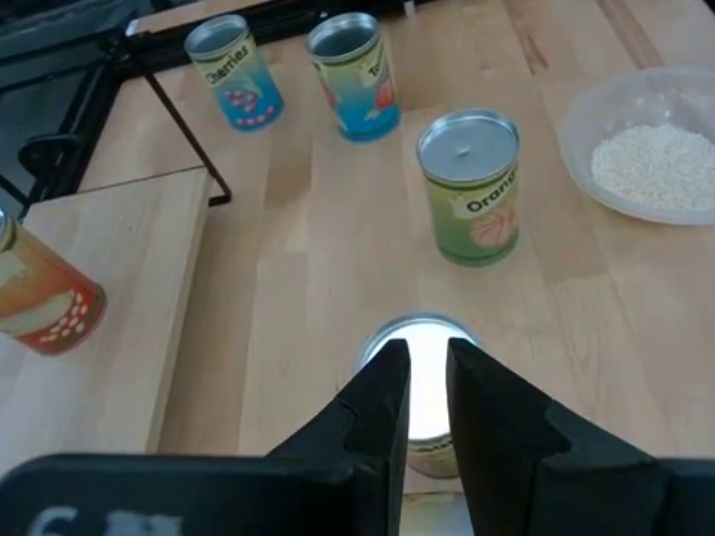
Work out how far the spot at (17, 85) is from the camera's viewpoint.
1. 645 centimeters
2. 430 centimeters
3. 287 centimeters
3. 287 centimeters
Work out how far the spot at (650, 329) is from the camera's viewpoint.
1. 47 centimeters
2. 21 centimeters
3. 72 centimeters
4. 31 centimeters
4. 31 centimeters
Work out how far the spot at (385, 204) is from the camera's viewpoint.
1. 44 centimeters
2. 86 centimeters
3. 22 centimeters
1. 44 centimeters
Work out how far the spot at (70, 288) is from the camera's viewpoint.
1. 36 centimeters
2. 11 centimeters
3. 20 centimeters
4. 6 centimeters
1. 36 centimeters
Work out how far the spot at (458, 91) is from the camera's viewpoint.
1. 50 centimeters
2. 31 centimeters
1. 50 centimeters
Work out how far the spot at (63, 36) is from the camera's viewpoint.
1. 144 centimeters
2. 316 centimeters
2. 316 centimeters
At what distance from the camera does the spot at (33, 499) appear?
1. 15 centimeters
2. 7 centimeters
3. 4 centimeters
3. 4 centimeters
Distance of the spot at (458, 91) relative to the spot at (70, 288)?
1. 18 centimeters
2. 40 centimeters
2. 40 centimeters
